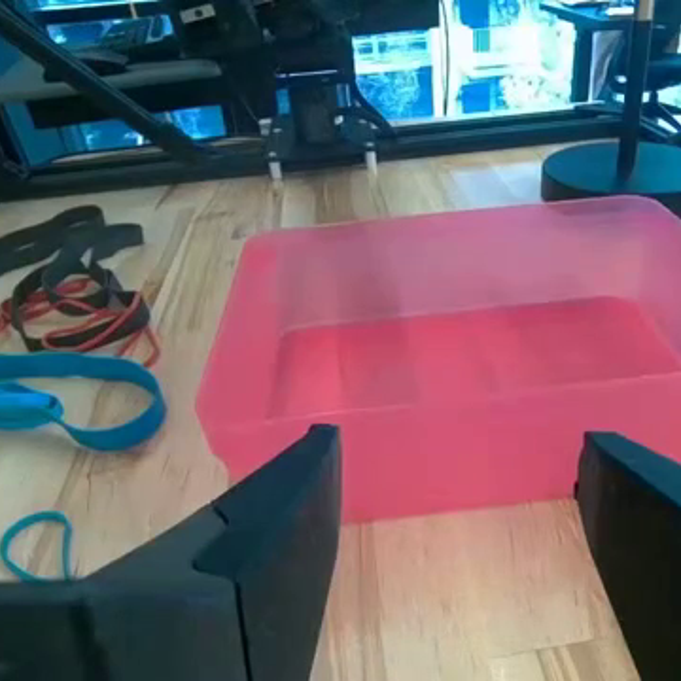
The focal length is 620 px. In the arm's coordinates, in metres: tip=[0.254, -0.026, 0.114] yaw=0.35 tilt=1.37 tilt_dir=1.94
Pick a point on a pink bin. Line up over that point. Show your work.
Pink bin: pixel (475, 333)
Spot straight below the gripper: below the image
Offset right in the image ≈ 0.023 m
Offset up in the image ≈ 0.247 m
Image right, in the arm's axes = (cos(yaw), sin(yaw)) = (cos(0.35), sin(0.35)) = (0.939, 0.343)
Image up, in the arm's axes = (-sin(yaw), cos(yaw)) = (-0.343, 0.939)
Move = offset right * image right + offset up * image up = 0.023 * (0.939, 0.343) + 0.247 * (-0.343, 0.939) = (-0.063, 0.240) m
New position = tip + move = (0.254, -0.026) + (-0.063, 0.240) = (0.191, 0.214) m
Distance to move = sqrt((-0.063)^2 + 0.240^2) = 0.248 m
Lined up before moving (within 0.02 m)? 0.248 >= 0.02, so no
